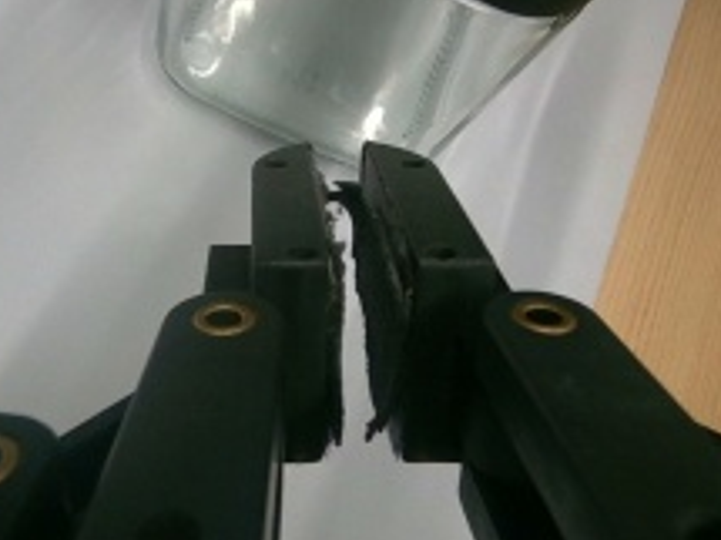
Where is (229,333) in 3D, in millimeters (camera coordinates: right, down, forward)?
(-12, 6, 66)

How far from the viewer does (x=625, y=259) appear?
0.209 m

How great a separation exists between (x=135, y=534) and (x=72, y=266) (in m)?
0.111

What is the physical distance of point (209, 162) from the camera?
16.3cm

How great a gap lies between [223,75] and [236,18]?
19 millimetres

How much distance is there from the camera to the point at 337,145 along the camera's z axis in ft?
0.533

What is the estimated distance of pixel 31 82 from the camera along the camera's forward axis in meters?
0.153

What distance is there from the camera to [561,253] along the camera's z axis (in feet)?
0.617

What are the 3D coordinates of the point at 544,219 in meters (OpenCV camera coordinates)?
(0.046, -0.013, 0.190)

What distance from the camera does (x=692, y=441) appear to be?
55 mm

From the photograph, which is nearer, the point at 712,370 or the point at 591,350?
the point at 591,350

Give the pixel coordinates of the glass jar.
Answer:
(330, 35)

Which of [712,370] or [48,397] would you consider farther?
[712,370]

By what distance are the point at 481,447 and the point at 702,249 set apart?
0.172 m

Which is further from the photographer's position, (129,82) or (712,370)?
(712,370)

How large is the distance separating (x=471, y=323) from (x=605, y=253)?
128 mm

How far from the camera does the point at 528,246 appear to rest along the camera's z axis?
7.30 inches

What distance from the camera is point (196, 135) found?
0.164m
